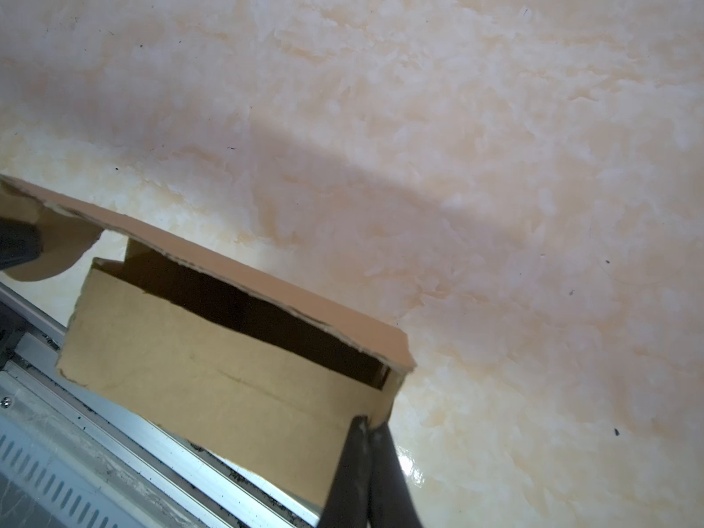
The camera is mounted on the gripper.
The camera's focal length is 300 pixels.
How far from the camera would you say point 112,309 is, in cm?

13.9cm

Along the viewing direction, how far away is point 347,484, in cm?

6.7cm

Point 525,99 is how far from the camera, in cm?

28.8cm

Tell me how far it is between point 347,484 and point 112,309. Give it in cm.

13.2cm

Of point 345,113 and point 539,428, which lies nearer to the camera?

point 539,428

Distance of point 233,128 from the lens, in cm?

32.4cm

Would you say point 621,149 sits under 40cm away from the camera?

yes

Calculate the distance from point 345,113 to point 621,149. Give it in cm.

26.9cm

